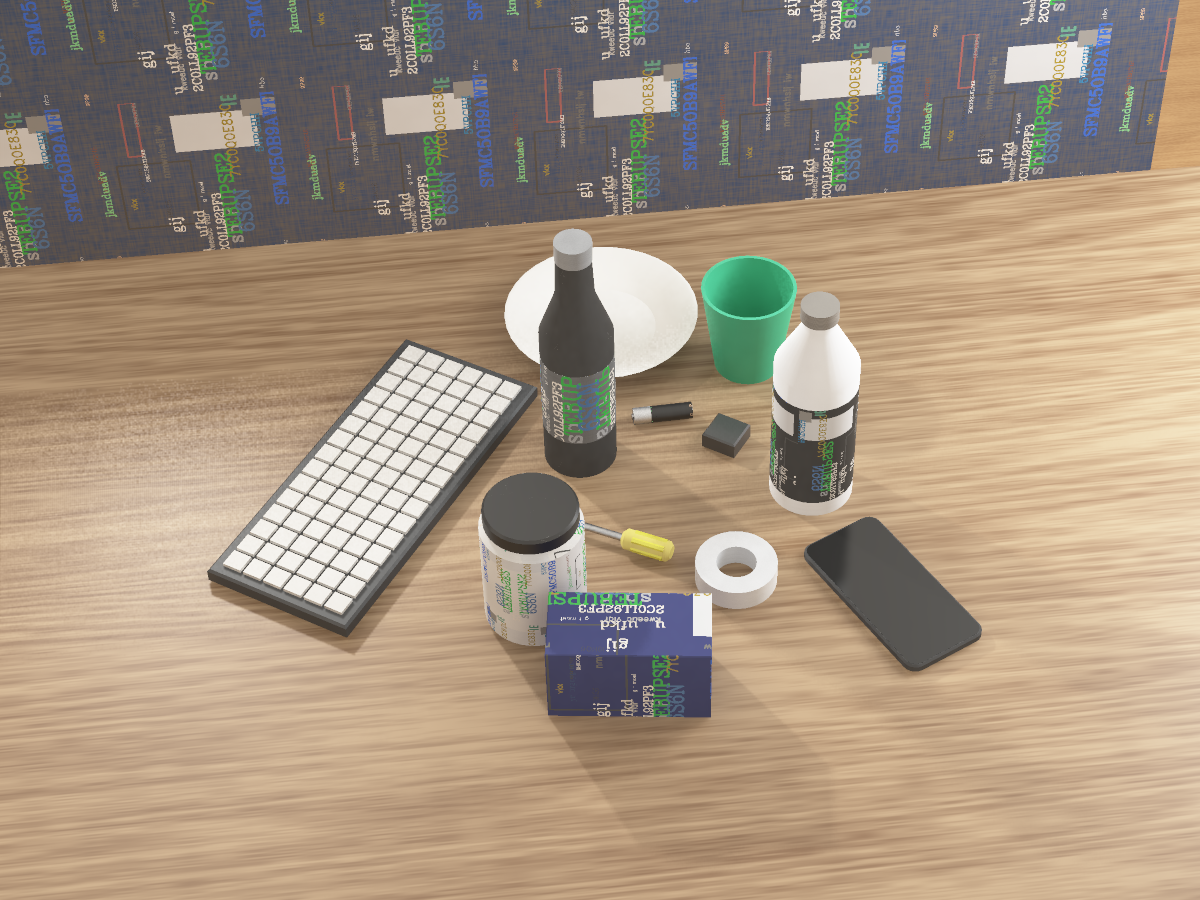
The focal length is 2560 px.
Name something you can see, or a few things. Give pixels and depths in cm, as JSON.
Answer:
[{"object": "box", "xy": [629, 654], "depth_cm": 188.0}, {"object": "screwdriver", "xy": [638, 542], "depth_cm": 203.2}]

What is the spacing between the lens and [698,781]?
1887mm

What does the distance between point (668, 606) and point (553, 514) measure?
0.361 feet

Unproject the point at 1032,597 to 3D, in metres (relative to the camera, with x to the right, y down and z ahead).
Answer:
(0.339, 0.115, 2.005)

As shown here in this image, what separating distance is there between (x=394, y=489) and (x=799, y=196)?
2.170 feet

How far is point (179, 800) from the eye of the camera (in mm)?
1885

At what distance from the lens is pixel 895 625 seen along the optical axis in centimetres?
197.7

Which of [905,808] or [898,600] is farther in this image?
[898,600]

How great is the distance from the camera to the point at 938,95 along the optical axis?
2.479 m

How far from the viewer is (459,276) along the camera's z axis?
228.1 centimetres

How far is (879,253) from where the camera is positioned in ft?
7.514

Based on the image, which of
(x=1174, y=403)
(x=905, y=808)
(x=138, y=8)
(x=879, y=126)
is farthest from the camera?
(x=879, y=126)

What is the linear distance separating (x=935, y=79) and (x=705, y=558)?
67.5cm

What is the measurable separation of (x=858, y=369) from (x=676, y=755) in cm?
33.3

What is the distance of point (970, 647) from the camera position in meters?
1.971

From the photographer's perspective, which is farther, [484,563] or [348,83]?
[348,83]

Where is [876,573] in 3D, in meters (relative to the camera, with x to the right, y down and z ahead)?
(0.218, 0.097, 2.015)

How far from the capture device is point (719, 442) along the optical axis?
2.111 meters
